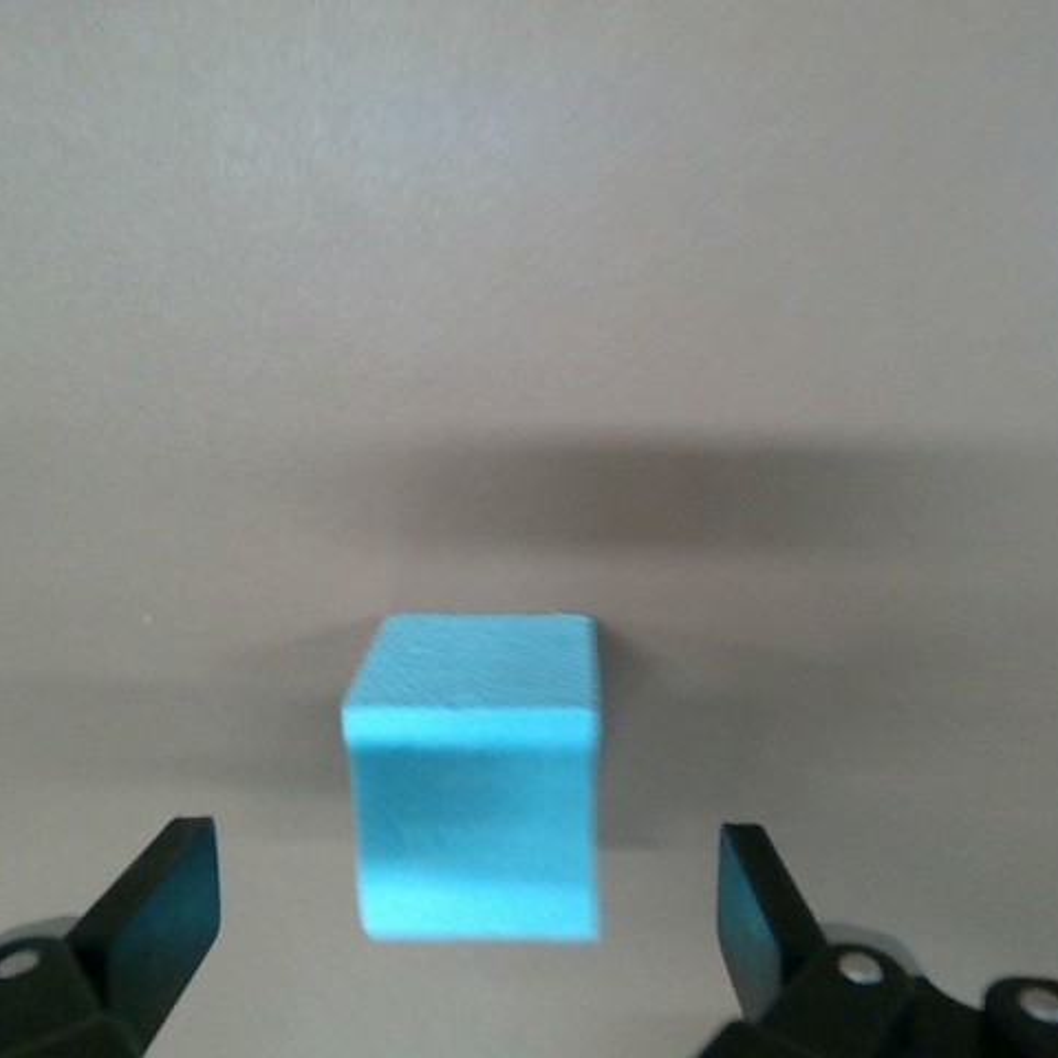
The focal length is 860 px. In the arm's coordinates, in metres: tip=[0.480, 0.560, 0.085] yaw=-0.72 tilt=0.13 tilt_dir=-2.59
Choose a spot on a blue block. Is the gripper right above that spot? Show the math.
Blue block: pixel (470, 715)
Going straight down, the gripper lands at: (489, 755)
Offset right in the image ≈ -0.004 m
Offset up in the image ≈ 0.009 m
Image right, in the arm's axes = (cos(yaw), sin(yaw)) = (cos(-0.72), sin(-0.72)) = (0.752, -0.659)
Image up, in the arm's axes = (-sin(yaw), cos(yaw)) = (0.659, 0.752)
Move = offset right × image right + offset up × image up = -0.004 × (0.752, -0.659) + 0.009 × (0.659, 0.752) = (0.003, 0.009) m
Target = tip + move = (0.480, 0.560) + (0.003, 0.009) = (0.483, 0.569) m
Length of the move = √(0.003² + 0.009²) = 0.009 m
Lined up (within 0.02 m)? 0.009 < 0.02, so yes
